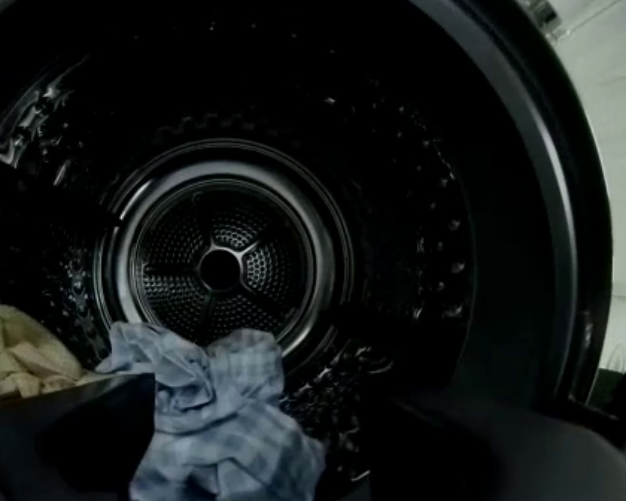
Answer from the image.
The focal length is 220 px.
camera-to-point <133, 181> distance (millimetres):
395
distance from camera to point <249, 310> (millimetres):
491
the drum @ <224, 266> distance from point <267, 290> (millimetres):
115
